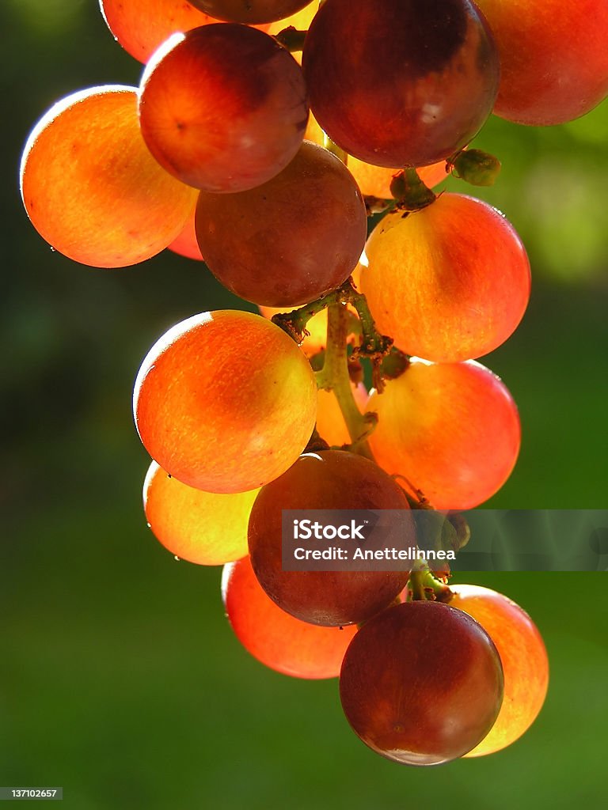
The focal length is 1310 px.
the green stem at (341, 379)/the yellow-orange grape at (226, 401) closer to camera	the yellow-orange grape
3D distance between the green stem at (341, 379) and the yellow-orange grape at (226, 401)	3cm
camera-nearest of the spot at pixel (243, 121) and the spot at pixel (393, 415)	the spot at pixel (243, 121)
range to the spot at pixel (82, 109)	15cm
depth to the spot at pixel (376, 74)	13cm
